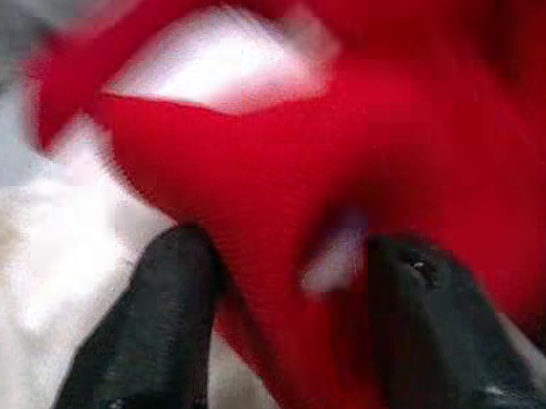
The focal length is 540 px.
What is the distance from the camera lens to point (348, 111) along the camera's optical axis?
0.10m

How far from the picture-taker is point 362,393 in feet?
0.30

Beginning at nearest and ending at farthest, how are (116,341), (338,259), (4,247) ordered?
(116,341), (338,259), (4,247)

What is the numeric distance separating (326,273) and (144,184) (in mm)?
37

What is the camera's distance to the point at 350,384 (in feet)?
0.30

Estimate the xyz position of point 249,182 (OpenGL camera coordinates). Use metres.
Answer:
(-0.004, 0.003, -0.083)

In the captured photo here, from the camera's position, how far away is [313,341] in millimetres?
87

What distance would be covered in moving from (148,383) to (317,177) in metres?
0.04

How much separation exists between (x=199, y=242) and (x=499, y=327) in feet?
0.14

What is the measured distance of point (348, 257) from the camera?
0.10 metres

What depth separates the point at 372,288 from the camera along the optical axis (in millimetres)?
86

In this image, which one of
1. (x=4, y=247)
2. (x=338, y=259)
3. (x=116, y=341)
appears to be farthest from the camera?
(x=4, y=247)

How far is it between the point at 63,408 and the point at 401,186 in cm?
7.3

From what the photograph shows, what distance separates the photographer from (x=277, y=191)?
0.272 ft

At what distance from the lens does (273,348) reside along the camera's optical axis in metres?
0.09

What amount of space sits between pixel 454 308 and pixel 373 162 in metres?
0.04

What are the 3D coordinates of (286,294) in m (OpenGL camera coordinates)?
(0.002, -0.014, -0.084)

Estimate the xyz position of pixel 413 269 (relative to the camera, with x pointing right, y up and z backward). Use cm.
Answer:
(2.0, -0.9, -7.9)

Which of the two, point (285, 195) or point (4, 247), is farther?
point (4, 247)

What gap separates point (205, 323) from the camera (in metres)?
0.07

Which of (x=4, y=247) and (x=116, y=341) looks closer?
(x=116, y=341)

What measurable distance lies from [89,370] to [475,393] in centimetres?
4.5
